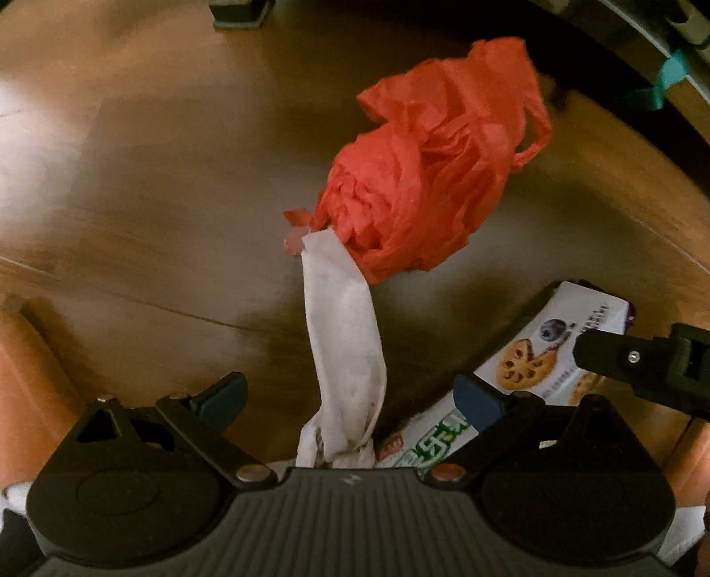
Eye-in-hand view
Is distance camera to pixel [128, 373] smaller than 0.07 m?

no

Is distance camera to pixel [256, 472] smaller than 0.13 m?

yes

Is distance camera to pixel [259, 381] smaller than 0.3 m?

yes

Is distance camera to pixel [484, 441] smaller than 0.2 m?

yes

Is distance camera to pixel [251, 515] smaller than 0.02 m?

no

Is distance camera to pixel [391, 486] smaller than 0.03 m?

no

